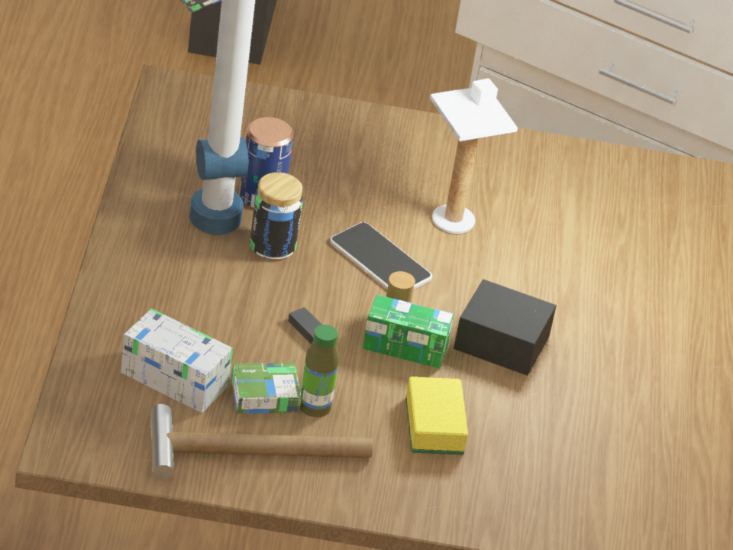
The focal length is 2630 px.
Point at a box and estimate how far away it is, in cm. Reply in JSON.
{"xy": [505, 327], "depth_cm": 351.2}
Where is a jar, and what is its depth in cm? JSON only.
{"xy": [276, 216], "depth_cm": 359.3}
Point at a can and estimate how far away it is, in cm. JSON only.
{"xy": [265, 153], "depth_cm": 366.0}
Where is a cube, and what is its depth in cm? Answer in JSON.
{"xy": [483, 92], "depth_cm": 363.2}
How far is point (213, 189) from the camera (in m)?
3.640
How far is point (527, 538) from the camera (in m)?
3.300
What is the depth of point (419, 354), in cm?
351.4
